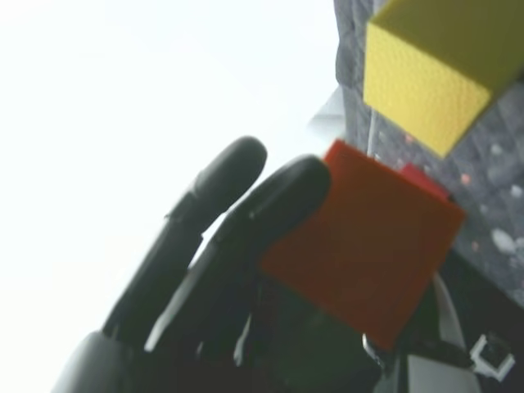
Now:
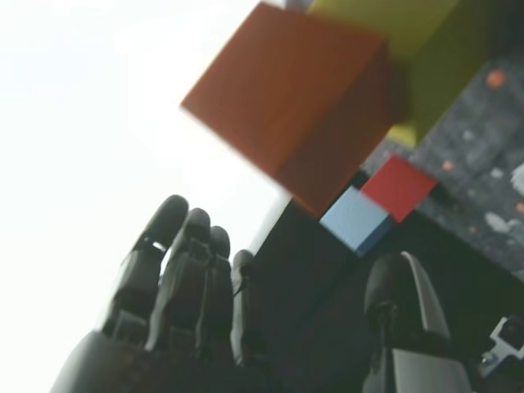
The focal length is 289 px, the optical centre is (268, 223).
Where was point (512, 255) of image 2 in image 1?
[511, 274]
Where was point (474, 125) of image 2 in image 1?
[504, 140]
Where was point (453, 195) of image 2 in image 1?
[463, 209]
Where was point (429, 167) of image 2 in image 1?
[444, 179]
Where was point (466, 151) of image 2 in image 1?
[488, 166]
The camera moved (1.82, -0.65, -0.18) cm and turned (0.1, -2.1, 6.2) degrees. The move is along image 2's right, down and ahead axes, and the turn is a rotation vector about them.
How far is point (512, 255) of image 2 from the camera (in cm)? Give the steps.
Match in image 1: (511, 274)
Lens distortion: too large to triangulate
Depth by eye ~ 25.1 cm
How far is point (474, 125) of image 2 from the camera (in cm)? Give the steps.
Match in image 1: (504, 140)
Lens distortion: too large to triangulate
Depth by eye ~ 14.1 cm
